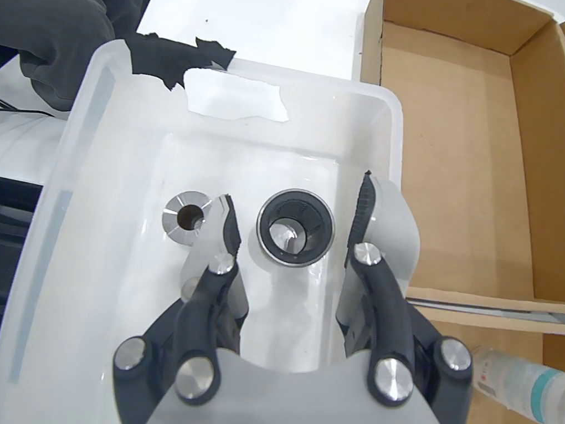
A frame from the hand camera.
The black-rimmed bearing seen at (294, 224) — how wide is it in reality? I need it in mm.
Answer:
About 51 millimeters.
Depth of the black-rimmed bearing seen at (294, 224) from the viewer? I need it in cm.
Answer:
About 20.7 centimeters.
